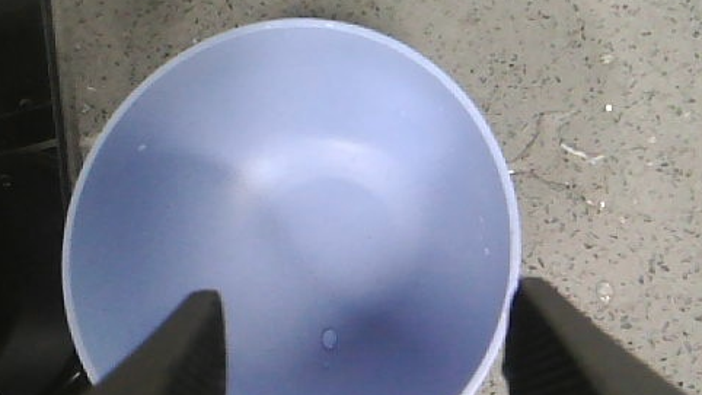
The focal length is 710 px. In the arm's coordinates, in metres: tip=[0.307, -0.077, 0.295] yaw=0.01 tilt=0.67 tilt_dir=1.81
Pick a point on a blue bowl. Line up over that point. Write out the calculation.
Blue bowl: at (300, 171)
Going straight down, the gripper lands at: (444, 344)
Error right in the picture ≈ -0.060 m
Error up in the picture ≈ 0.074 m
Picture right, in the arm's axes = (cos(yaw), sin(yaw)) = (cos(0.01), sin(0.01)) = (1.000, 0.010)
Picture up, in the arm's axes = (-sin(yaw), cos(yaw)) = (-0.010, 1.000)
Move = error right · picture right + error up · picture up = -0.060 · (1.000, 0.010) + 0.074 · (-0.010, 1.000) = (-0.061, 0.073) m
New position = tip + move = (0.307, -0.077) + (-0.061, 0.073) = (0.246, -0.004) m
Distance to move = √((-0.061)² + 0.073²) = 0.095 m
Lined up already (within 0.02 m)? 0.095 ≥ 0.02, so no
